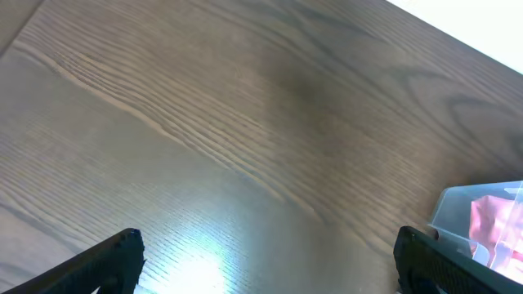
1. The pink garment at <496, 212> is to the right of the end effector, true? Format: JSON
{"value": true}
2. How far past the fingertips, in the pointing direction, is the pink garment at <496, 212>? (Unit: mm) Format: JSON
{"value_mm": 182}
